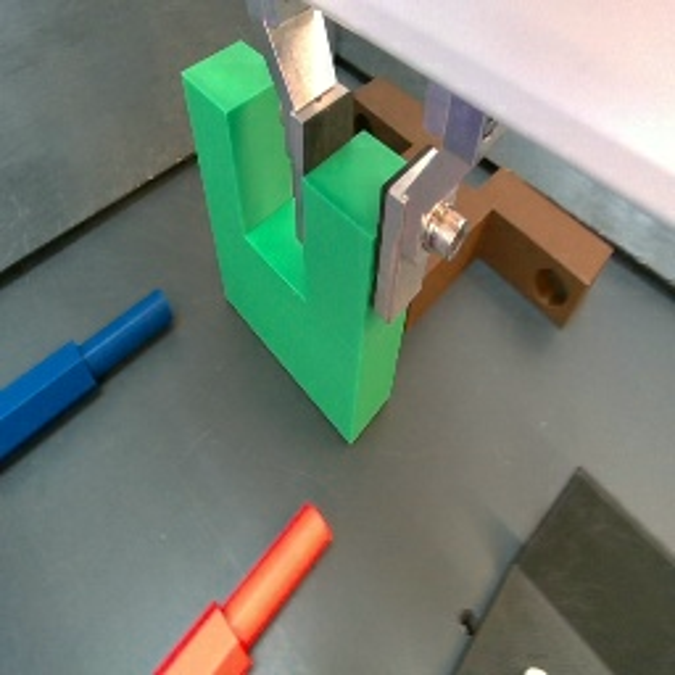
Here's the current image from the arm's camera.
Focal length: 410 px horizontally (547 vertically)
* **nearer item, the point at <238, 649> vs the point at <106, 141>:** the point at <238, 649>
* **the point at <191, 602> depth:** 16.7cm
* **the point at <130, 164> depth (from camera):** 27.0cm
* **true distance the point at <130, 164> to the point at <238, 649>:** 23.2cm
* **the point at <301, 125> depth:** 13.6cm
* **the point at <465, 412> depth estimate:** 21.0cm
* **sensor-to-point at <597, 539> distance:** 15.5cm
